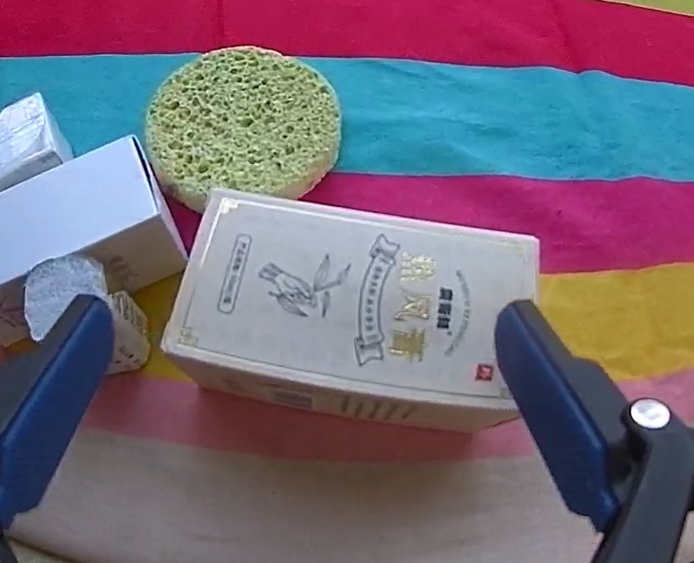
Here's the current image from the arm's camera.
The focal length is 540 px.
Point column 65, row 232 or point column 595, row 33: which one is nearer the camera? Return JSON.
Answer:
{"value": "point column 65, row 232"}
ok so point column 122, row 380 and point column 374, row 50, which one is further away from the camera in this shot
Return JSON.
Answer:
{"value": "point column 374, row 50"}
closer to camera: point column 311, row 560 or point column 393, row 100? Return JSON.
Answer:
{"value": "point column 311, row 560"}
what's the real distance point column 311, row 560 to point column 122, row 380
Report lengths in centimetres. Return JSON.
Answer:
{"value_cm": 8.9}
How far away from the viewer does point column 219, row 466 sit? Report lengths in centimetres. Return JSON.
Answer:
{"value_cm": 16.8}
What distance separates point column 374, row 50 from point column 393, row 100? Report lengths in centimetres. Return JSON.
Answer:
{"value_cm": 3.2}
Let me check the distance from point column 219, row 466 to point column 65, row 232. Report lengths in centimetres. Return JSON.
Answer:
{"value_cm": 9.0}
